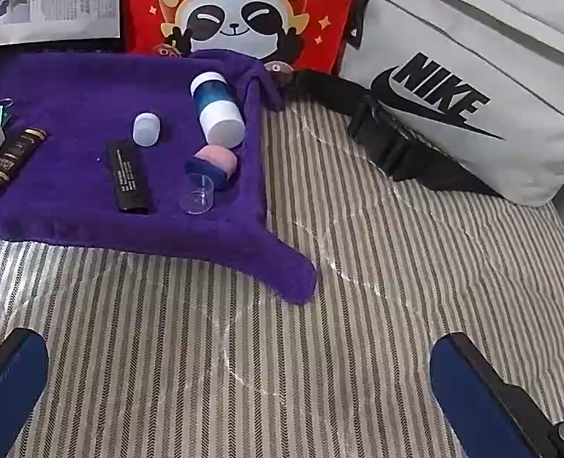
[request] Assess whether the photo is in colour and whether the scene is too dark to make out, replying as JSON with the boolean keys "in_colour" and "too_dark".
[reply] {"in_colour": true, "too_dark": false}
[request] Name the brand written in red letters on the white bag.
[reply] Nike, but the letters are black.
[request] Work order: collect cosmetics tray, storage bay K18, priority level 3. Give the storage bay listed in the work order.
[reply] Bay K18
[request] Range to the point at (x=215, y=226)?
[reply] 30.2 cm
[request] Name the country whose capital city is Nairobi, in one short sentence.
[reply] Nairobi is the capital of Kenya.
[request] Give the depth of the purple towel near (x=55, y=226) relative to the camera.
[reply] 29.1 cm
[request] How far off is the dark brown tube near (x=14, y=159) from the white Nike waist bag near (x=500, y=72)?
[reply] 43.4 cm
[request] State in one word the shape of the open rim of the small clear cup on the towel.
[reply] Round
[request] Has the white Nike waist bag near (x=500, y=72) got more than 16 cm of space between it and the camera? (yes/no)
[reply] yes
